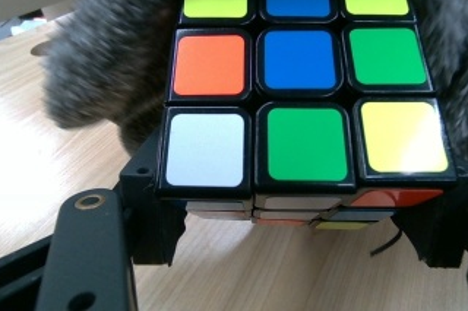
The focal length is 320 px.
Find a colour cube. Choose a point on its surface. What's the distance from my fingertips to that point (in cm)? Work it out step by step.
Where the fingertips would meet: at (279, 141), depth ≈ 11.2 cm
Colour cube: at (304, 139), depth ≈ 7.1 cm
Ahead = object depth - fingertip depth = 7.1 - 11.2 = -4.1 cm
Right of the fingertips ≈ 0.2 cm
Down from the fingertips ≈ -0.1 cm
Straight-line distance = sqrt(ahead^2 + right^2 + down^2) = sqrt((-4.1)^2 + 0.2^2 + (-0.1)^2) = 4.1 cm
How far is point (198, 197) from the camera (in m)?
0.07
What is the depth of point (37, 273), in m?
0.07
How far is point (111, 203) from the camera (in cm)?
7.1
